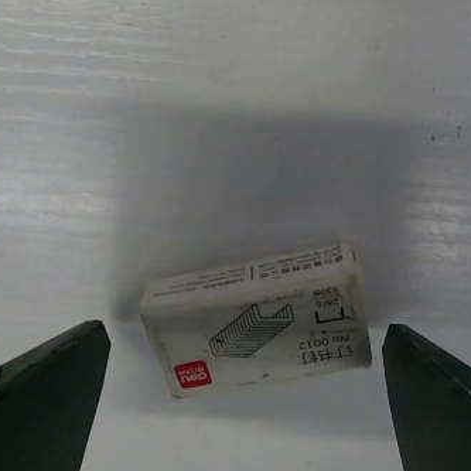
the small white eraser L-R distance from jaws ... Right: 0.9 cm.
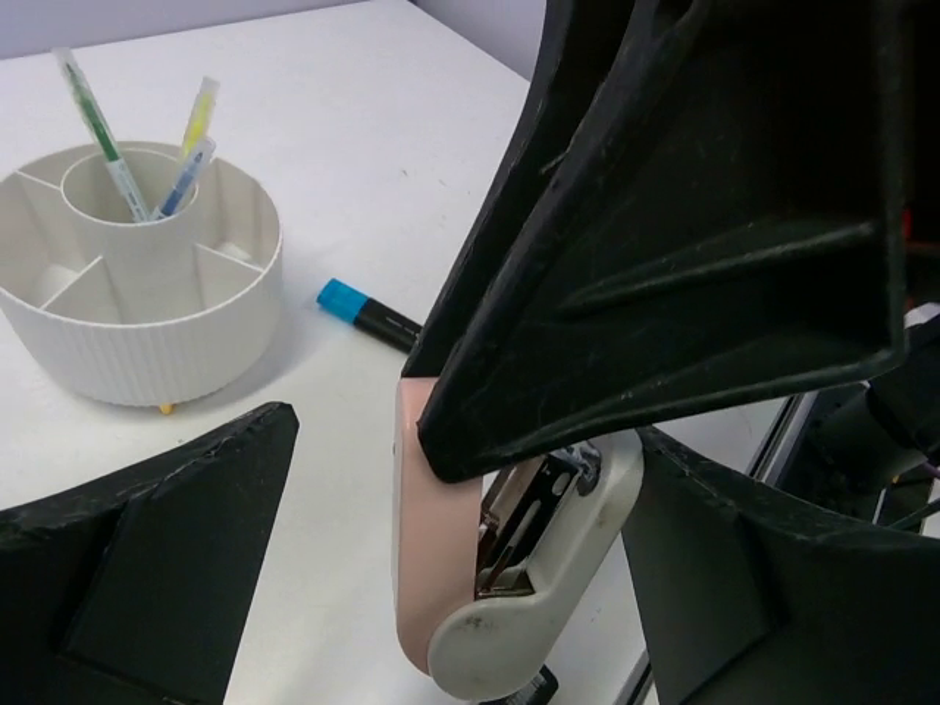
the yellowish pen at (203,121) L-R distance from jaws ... Left: 13.2 cm.
